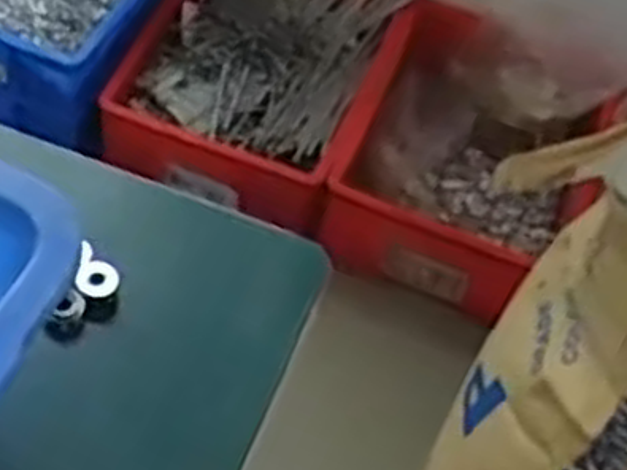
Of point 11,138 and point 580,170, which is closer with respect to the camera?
point 11,138

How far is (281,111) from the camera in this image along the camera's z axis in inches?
60.53

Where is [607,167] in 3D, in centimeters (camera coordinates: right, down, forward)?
(21.3, -5.0, 90.1)

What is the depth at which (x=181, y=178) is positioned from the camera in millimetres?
1556

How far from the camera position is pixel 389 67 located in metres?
1.51

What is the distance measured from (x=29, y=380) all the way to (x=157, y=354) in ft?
0.20

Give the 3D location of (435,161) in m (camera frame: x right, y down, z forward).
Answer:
(0.164, -0.101, 1.643)

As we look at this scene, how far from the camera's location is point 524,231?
1556 mm

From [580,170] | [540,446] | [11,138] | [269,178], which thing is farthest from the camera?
[269,178]

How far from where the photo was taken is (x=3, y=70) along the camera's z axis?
5.077ft

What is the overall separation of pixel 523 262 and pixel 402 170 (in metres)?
0.27

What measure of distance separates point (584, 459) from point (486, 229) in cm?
55.9

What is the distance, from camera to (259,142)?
149.6cm

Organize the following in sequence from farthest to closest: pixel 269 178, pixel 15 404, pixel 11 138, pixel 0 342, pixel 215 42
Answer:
pixel 215 42 → pixel 269 178 → pixel 11 138 → pixel 15 404 → pixel 0 342

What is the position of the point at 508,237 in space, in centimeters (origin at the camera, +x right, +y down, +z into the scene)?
(24.8, 0.2, 156.7)

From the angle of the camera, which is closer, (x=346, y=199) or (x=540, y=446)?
(x=540, y=446)

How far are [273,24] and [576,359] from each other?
2.460 feet

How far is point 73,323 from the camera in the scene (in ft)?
1.80

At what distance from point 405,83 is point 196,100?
27.0 cm

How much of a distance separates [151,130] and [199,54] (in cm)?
15.1

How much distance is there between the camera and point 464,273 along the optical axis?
147.9cm

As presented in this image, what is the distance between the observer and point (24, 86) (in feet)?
5.10

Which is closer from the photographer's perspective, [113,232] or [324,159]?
[113,232]
